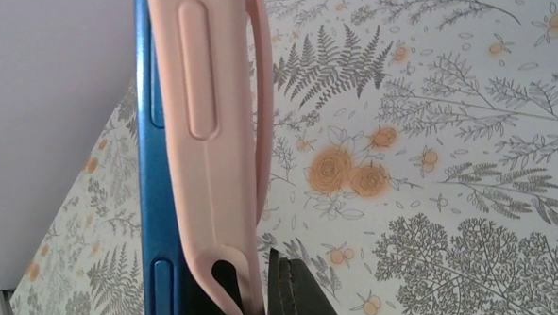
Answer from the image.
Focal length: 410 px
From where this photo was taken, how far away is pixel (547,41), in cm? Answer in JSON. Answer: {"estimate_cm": 29.8}
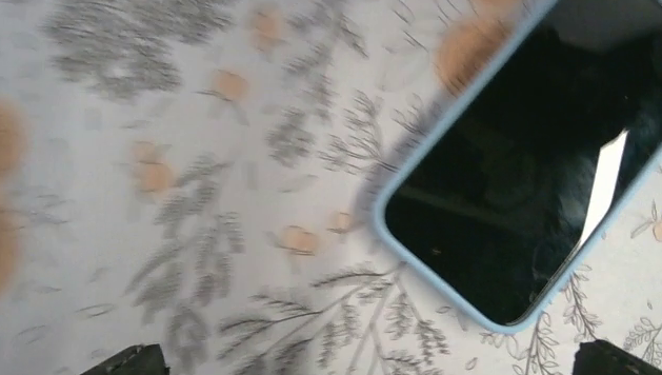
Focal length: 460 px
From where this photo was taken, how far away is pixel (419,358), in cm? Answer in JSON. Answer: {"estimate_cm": 17.4}
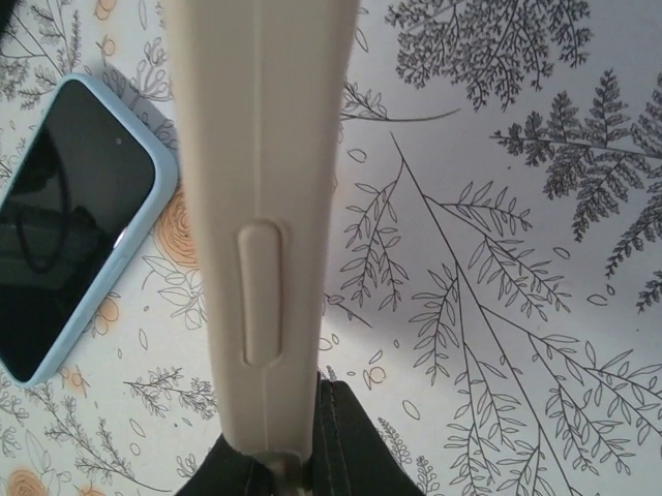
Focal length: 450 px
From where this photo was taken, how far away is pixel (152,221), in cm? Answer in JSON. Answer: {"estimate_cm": 18.4}
